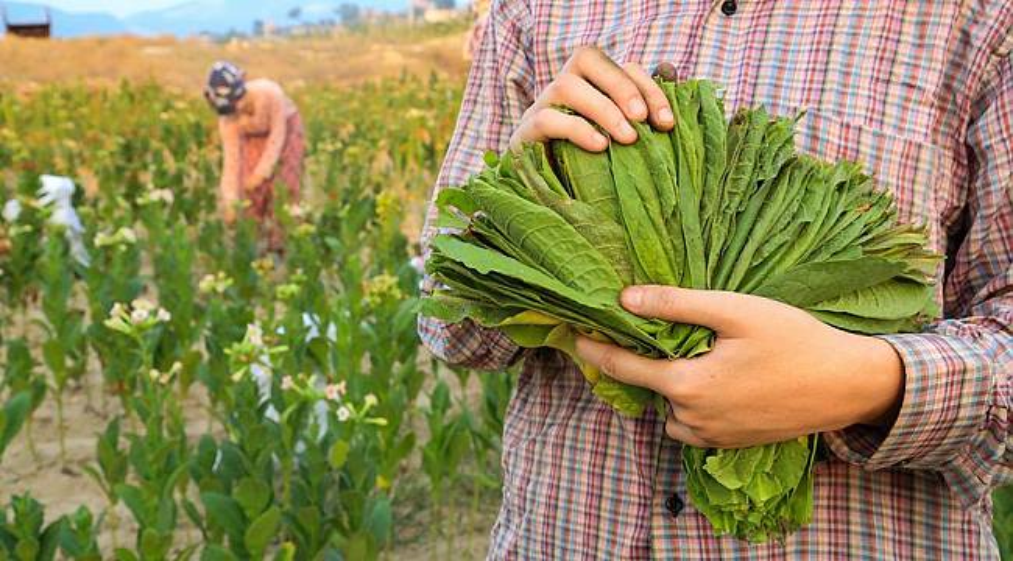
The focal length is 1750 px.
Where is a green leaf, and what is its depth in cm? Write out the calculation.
Position in the image: (828, 279)
Opposite edges: (755, 293), (903, 265)
Apparent size = sqrt((903 - 755)^2 + (293 - 265)^2) = 151 px
True size: about 9.8 cm
Distance = focal length * true size / apparent size = 1750 * 9.8 / 151 = 113.6 cm
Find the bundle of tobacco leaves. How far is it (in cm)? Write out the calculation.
Position in the image: (680, 236)
Opposite edges: (441, 212), (932, 315)
Apparent size = sqrt((932 - 441)^2 + (315 - 212)^2) = 502 px
True size: about 33.0 cm
Distance = focal length * true size / apparent size = 1750 * 33.0 / 502 = 115.0 cm
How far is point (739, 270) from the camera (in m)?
1.15
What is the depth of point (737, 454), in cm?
115.5
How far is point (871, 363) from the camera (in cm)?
114.2
